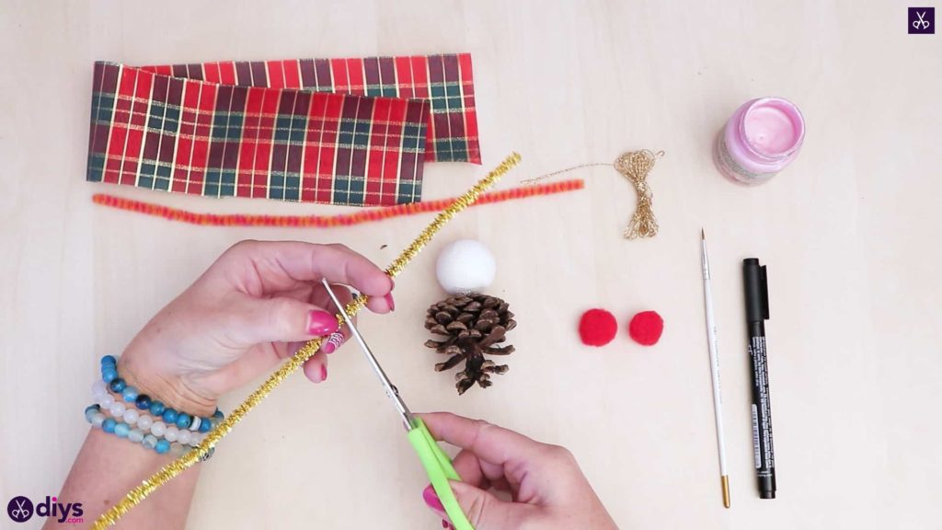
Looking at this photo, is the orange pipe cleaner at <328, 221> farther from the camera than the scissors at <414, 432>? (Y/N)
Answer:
Y
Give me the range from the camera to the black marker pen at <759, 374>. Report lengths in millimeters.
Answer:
Approximately 577 millimeters.
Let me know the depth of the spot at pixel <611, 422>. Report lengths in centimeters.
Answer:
Close to 57.8 centimeters.
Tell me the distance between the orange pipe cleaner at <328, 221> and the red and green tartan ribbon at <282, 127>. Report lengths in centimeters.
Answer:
Around 6.2 centimeters, point to point.
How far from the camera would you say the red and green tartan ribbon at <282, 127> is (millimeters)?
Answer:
Approximately 594 millimeters.
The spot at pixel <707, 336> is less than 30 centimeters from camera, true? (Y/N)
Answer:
N
